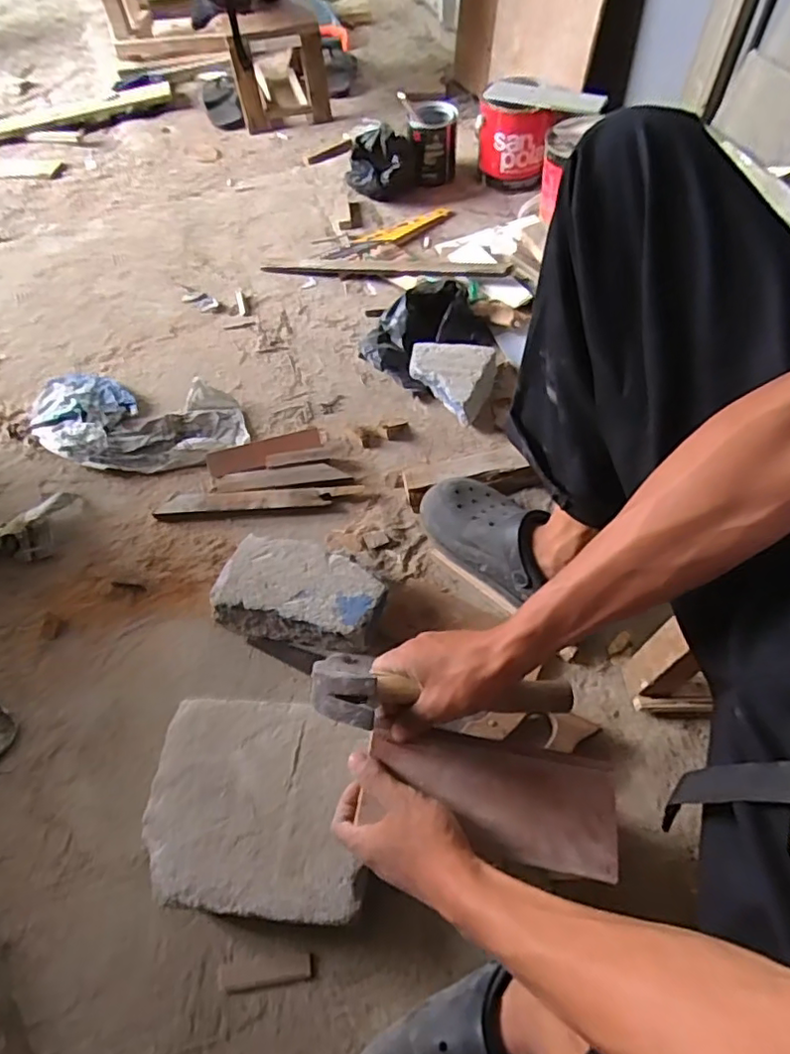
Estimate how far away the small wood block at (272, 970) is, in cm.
58.6
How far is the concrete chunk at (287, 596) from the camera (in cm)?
76.8
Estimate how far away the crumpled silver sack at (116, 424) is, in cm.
96.3
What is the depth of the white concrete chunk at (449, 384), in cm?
94.9
